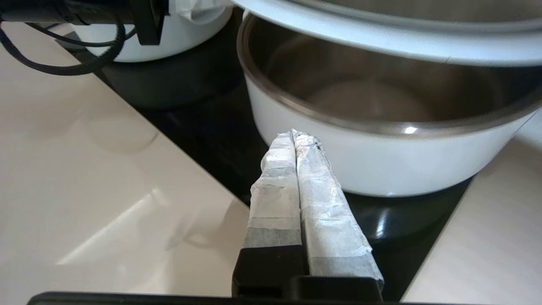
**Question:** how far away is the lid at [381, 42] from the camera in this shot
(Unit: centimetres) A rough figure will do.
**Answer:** 17 cm

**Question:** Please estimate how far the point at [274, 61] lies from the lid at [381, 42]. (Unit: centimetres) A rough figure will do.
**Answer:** 23 cm

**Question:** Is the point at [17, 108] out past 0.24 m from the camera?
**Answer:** yes

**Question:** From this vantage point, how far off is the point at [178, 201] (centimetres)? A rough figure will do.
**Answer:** 31 cm

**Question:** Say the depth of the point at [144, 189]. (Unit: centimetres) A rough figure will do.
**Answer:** 32 cm

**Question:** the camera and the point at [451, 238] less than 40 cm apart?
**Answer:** yes

